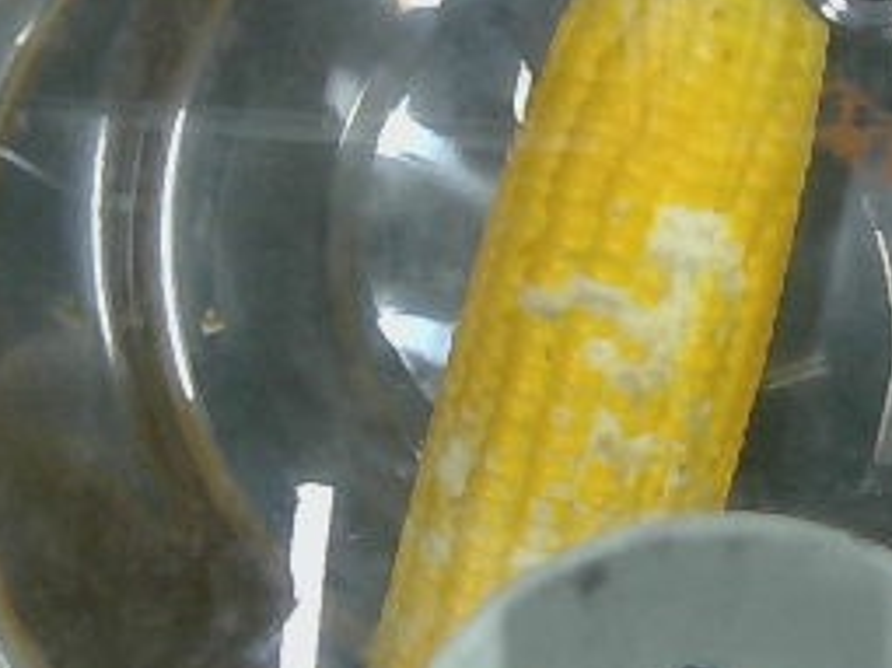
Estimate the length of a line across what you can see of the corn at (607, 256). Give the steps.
Actual span ≈ 4.4 cm
Edge pixels: (490, 224), (773, 303)
Span in pixels = √((773 - 490)² + (303 - 224)²) = 294 px
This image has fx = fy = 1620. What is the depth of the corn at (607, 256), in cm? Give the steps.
Distance = focal length · actual span / span in pixels = 1620 · 4.4 / 294 = 24.2 cm
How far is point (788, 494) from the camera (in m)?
0.265
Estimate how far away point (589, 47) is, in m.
0.230
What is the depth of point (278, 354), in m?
0.256
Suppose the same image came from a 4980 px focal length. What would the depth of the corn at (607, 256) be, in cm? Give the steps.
Distance = focal length · actual span / span in pixels = 4980 · 4.4 / 294 = 74.5 cm
